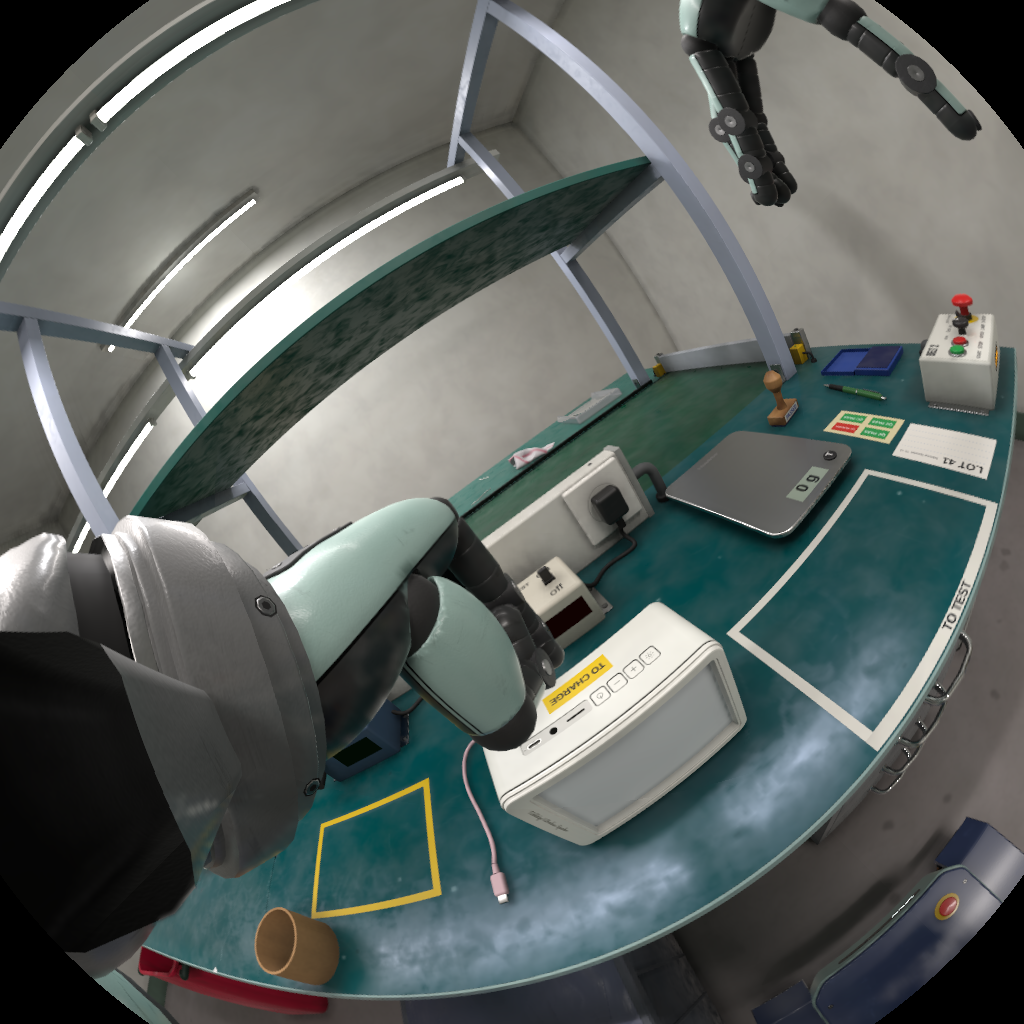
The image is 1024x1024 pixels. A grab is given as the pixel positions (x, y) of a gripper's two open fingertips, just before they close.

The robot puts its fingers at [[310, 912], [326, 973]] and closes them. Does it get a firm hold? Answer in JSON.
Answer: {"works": false, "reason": "blocked"}

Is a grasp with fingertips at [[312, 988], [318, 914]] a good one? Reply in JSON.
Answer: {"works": true}

